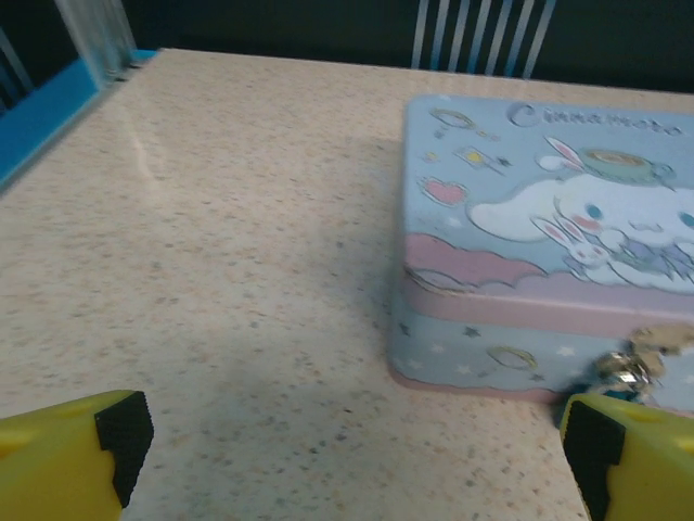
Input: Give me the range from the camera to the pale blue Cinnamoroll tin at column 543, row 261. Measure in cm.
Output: 14.1
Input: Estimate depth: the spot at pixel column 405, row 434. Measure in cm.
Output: 17.5
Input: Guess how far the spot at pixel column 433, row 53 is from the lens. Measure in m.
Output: 0.416
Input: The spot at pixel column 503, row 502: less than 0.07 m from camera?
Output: No
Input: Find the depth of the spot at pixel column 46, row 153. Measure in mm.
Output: 309
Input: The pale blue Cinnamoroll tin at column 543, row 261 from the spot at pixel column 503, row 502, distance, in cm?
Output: 9.3
